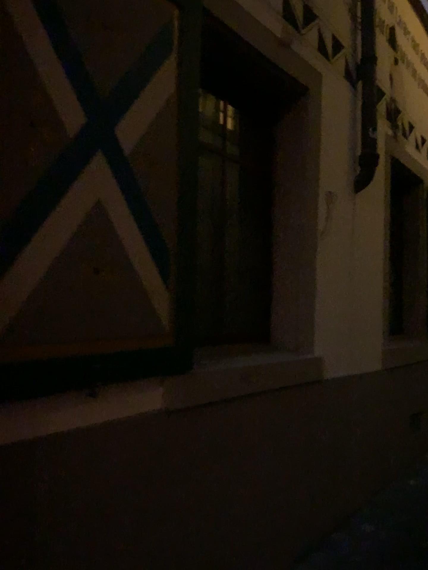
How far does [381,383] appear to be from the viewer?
3561mm

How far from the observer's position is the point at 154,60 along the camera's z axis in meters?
1.70

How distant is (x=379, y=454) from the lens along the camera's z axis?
3504 mm

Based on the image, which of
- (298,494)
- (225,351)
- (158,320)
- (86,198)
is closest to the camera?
(86,198)

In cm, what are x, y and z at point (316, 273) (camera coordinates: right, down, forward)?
(61, -3, 282)

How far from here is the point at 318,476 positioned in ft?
8.93

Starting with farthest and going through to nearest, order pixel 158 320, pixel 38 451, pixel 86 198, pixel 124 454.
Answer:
pixel 158 320
pixel 124 454
pixel 86 198
pixel 38 451

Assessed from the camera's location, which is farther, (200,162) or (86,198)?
(200,162)

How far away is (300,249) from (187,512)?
59.3 inches

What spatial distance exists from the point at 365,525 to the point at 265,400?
3.99 ft

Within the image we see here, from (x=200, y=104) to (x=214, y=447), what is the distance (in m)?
1.84

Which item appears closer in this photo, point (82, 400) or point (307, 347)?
point (82, 400)

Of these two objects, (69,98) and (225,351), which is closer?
(69,98)

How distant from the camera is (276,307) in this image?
2.71m

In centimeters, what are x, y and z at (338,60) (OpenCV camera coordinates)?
(81, -141, 306)

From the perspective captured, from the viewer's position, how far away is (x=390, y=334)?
4.41 metres

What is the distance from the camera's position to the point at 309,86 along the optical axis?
275cm

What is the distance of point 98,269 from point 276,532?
1.68 meters

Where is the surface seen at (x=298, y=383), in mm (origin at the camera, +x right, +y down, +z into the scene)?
(461, 561, 2559)

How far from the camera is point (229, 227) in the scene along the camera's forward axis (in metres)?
2.56

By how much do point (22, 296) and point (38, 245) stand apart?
0.15 meters

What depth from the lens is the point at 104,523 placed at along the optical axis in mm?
1521

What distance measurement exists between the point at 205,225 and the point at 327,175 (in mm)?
1034
